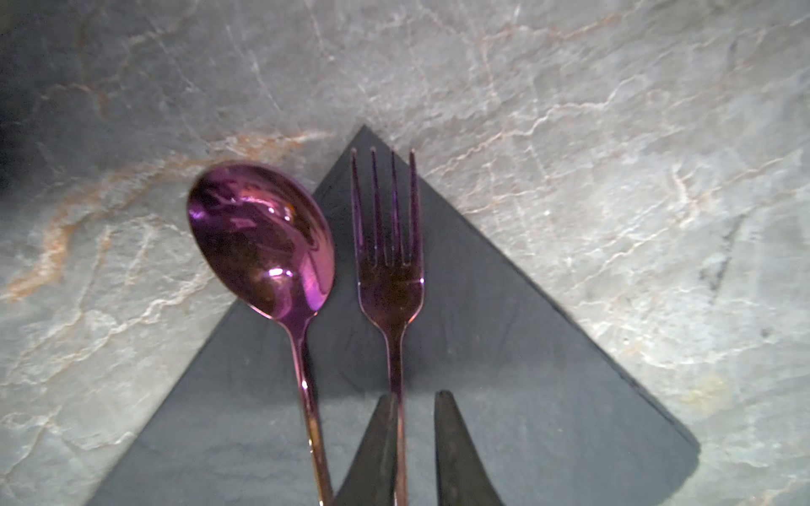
If a divider is placed between the spoon near (263, 236) and the fork near (390, 281), on which side of it in the image does the fork near (390, 281) end up, left or right?
Answer: Right
Which way would a fan aimed from the spoon near (263, 236) at the fork near (390, 281) push the air, left or right as seen by the camera?
Answer: Right
